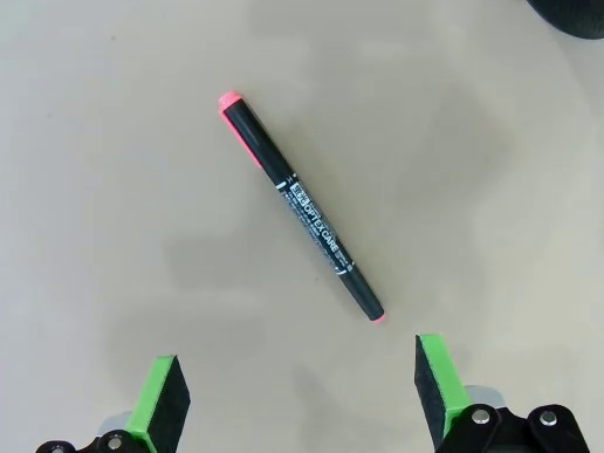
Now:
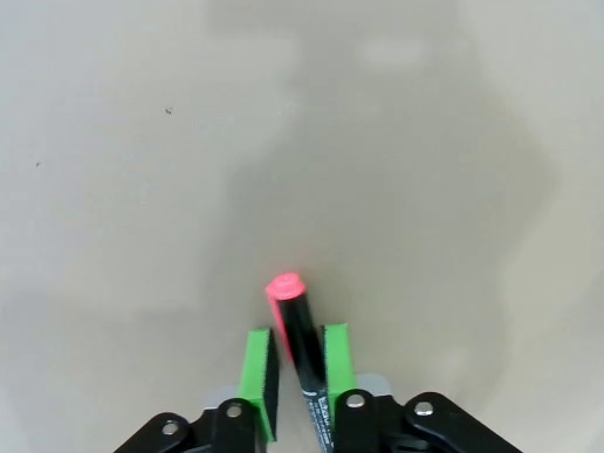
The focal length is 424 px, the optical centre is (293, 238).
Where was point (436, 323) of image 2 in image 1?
[353, 96]
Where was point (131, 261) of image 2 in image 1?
[126, 151]
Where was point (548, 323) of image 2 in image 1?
[457, 62]
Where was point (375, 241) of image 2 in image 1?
[271, 54]
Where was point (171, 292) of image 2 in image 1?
[158, 159]
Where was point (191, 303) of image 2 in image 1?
[174, 161]
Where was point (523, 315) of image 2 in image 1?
[427, 62]
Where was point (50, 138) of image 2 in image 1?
[53, 98]
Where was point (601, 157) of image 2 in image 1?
out of view
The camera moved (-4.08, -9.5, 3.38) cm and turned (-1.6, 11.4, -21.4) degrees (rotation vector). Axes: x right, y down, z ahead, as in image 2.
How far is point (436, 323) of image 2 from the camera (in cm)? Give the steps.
Match in image 1: (353, 96)
Lens distortion: too large to triangulate
Depth by eye: about 15.4 cm
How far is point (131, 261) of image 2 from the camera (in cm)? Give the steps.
Match in image 1: (126, 151)
Lens distortion: too large to triangulate
Depth by eye: about 15.1 cm
